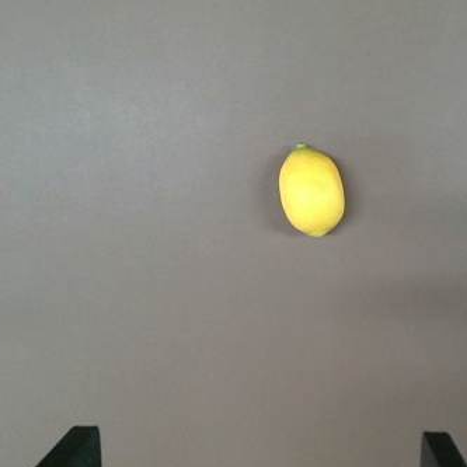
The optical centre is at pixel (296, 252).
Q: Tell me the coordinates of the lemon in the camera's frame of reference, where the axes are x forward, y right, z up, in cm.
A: (51.6, 1.5, 5.8)
